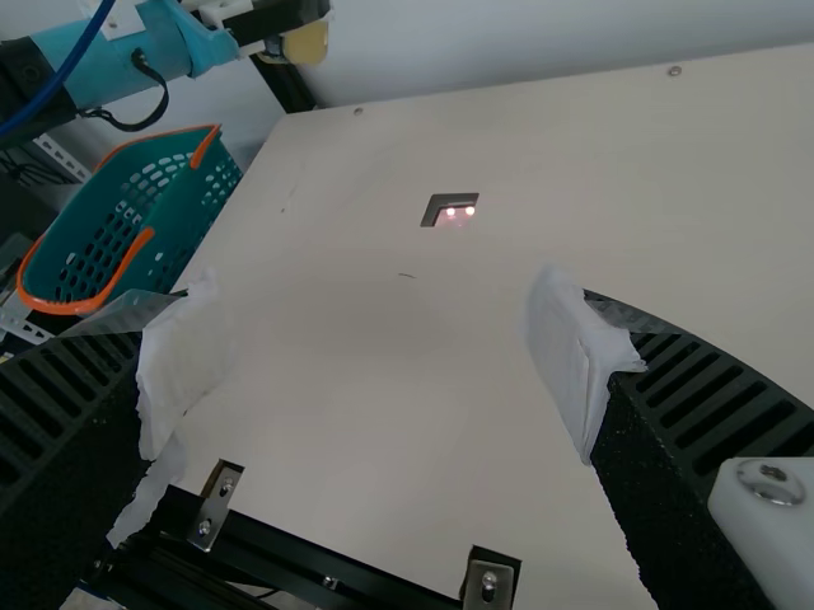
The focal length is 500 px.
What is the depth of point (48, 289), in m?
0.795
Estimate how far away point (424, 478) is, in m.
0.421
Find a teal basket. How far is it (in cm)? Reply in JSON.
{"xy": [85, 244], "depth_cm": 84.8}
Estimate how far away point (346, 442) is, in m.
0.466
